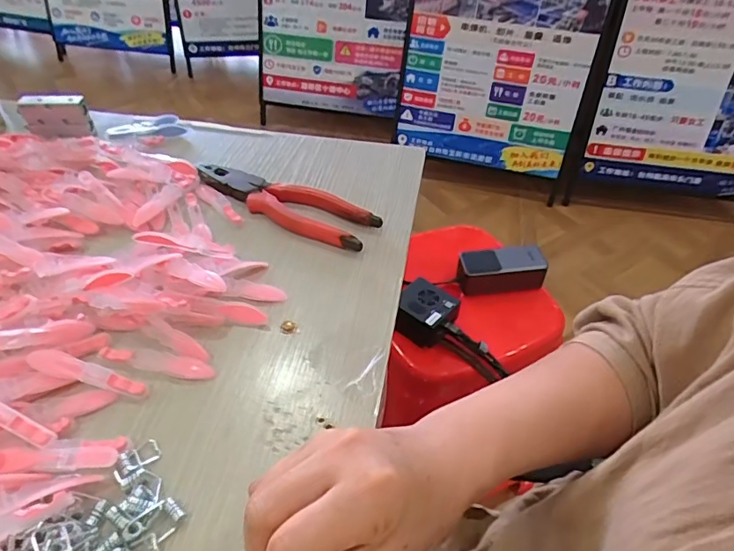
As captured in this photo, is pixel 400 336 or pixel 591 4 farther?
pixel 591 4

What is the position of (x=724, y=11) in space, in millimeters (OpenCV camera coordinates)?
(1162, -856, 1604)

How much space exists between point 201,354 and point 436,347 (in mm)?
396

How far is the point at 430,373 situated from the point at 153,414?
404 mm

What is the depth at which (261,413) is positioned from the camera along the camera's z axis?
1.003 feet

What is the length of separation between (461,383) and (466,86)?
1.129m

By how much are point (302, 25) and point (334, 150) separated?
151.0cm

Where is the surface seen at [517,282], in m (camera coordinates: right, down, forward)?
(0.219, 0.011, 0.721)

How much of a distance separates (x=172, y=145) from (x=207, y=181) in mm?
89

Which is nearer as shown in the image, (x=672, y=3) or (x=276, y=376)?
(x=276, y=376)

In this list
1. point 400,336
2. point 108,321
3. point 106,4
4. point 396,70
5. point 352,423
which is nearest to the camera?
point 352,423

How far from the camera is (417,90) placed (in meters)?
1.550

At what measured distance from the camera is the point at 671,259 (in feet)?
4.920

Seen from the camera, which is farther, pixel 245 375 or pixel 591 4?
pixel 591 4

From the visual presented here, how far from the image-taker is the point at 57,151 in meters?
0.477

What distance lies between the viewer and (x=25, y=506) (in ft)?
0.818

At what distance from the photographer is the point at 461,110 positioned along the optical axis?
1.529m

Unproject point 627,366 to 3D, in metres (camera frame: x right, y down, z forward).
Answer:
(0.167, 0.059, 0.316)

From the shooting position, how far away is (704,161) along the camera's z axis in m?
1.577

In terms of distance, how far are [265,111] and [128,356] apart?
178.4 centimetres

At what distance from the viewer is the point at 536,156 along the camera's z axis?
156.1 centimetres

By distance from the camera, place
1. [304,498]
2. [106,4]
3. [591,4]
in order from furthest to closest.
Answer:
[106,4], [591,4], [304,498]

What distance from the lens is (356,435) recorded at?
0.717 feet
